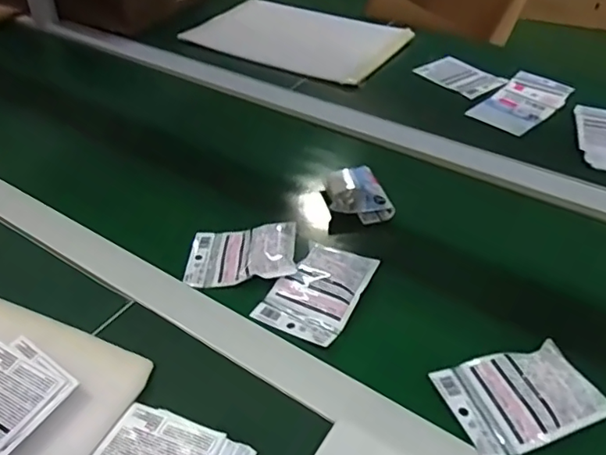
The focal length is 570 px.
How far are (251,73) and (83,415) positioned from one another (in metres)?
0.953

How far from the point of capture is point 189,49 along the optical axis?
1195 mm

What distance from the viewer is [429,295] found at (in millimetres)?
629

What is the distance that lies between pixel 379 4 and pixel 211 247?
2.504 ft

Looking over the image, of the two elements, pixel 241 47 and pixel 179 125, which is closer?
pixel 179 125

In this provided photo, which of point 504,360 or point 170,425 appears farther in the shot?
point 504,360

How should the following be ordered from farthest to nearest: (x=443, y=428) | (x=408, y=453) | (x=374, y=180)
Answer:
1. (x=374, y=180)
2. (x=443, y=428)
3. (x=408, y=453)

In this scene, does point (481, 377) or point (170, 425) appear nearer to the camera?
point (170, 425)

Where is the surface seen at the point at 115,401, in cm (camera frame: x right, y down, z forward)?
(-17.1, 15.8, 51.0)

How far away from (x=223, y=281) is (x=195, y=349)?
0.110 metres

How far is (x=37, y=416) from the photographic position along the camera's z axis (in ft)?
1.593

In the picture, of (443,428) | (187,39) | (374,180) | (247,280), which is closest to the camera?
(443,428)

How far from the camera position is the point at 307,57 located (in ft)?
4.252

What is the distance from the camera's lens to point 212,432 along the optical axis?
1.570 ft

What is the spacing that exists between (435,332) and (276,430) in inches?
7.91

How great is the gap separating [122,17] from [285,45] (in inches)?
13.84

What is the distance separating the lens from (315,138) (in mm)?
934

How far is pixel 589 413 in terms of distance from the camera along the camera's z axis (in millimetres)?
517

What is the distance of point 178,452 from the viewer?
470 millimetres

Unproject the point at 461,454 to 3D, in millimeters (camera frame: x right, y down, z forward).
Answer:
(129, 186, 477)

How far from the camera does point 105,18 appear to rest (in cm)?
113.8

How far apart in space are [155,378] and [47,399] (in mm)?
98

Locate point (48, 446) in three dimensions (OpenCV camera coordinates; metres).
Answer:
(-0.218, 0.186, 0.475)
